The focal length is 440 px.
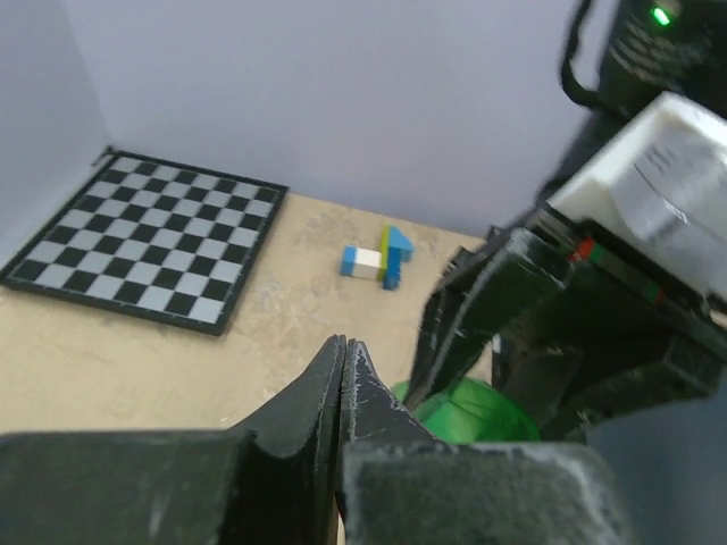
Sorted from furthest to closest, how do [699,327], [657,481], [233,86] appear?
[233,86]
[657,481]
[699,327]

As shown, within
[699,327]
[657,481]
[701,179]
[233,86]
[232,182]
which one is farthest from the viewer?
[232,182]

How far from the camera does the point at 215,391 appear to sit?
1.792ft

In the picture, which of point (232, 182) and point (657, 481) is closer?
point (657, 481)

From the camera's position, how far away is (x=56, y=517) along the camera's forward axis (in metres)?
0.03

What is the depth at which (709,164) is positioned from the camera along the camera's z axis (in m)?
0.09

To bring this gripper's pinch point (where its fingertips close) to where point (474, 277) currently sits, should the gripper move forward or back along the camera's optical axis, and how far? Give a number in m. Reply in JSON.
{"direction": "forward", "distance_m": 0.036}

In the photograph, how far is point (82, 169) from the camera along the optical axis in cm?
76.6

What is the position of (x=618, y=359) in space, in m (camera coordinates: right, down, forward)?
(0.091, 0.030, 0.161)

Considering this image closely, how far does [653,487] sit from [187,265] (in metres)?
0.68

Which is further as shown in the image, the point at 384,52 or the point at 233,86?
the point at 233,86

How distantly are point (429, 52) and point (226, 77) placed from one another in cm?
31.8

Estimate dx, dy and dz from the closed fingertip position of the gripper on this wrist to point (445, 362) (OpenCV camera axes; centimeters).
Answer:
(3.9, 1.1, 3.5)

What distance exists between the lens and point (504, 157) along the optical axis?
2.277 feet

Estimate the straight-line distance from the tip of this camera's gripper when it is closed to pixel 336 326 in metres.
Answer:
0.49

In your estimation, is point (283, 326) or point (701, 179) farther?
point (283, 326)

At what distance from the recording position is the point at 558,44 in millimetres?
570

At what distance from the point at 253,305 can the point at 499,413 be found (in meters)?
0.51

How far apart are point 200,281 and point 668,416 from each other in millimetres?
679

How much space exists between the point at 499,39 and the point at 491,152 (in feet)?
0.55

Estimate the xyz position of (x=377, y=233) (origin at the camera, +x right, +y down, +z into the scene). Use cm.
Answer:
(1.2, -7.4, 76.5)

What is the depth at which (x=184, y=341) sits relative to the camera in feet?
1.91

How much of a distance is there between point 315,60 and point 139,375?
49.4cm

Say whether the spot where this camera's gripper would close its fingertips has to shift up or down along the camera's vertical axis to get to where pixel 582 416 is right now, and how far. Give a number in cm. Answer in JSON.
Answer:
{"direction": "down", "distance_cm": 3.1}

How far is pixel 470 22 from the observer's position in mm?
570

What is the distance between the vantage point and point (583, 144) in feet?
0.67

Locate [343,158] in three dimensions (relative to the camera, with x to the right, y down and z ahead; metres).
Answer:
(-0.046, -0.199, 0.750)
